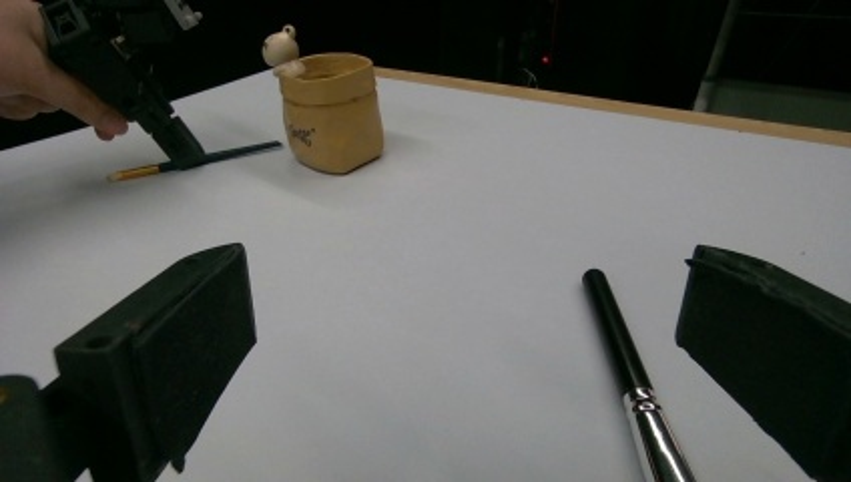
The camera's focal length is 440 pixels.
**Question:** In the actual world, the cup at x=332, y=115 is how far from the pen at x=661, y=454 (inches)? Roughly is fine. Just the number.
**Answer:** 11

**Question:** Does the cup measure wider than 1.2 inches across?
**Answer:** Yes

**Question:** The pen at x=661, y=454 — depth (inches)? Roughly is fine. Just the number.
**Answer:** 6

